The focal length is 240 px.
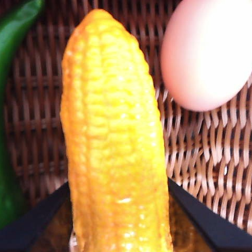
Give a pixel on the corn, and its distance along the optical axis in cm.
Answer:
(114, 142), 8.2 cm

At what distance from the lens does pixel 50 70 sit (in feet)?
0.41

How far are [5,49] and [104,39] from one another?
47 millimetres

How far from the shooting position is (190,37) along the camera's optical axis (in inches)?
4.39

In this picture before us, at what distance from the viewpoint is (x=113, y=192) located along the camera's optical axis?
8.1 cm

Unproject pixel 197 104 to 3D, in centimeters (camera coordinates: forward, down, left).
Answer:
(12.1, -1.1, -3.6)

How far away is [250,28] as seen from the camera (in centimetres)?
10.5

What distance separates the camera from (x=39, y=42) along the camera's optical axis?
122mm

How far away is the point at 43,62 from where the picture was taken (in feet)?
0.41

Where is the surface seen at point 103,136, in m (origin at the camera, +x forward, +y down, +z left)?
(0.082, 0.004, 0.008)

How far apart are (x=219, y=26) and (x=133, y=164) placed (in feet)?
0.24

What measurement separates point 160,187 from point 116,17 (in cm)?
9.6

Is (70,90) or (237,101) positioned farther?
(237,101)

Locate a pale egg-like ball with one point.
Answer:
[211,52]

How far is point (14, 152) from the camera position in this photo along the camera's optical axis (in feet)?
0.40

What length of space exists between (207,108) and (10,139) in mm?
102

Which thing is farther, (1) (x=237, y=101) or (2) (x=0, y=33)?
(1) (x=237, y=101)

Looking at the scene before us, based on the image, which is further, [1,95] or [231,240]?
[1,95]

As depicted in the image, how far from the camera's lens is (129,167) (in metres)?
0.08
